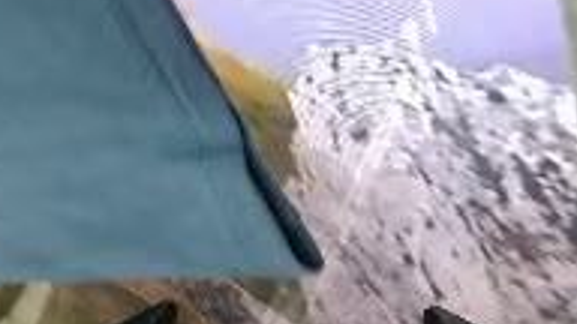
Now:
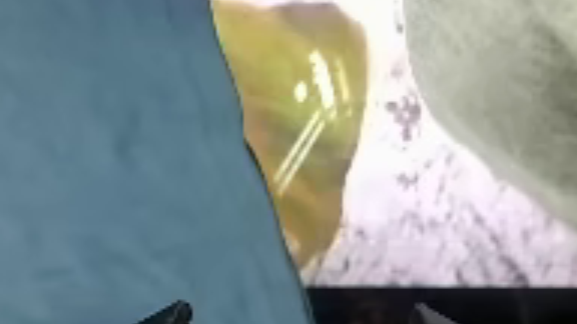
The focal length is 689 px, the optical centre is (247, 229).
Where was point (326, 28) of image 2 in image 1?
moved
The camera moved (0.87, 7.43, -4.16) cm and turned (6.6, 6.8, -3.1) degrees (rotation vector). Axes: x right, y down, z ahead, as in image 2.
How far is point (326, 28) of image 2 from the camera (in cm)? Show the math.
Match in image 1: it moved, so can't triangulate
Depth by eye ≈ 23.4 cm
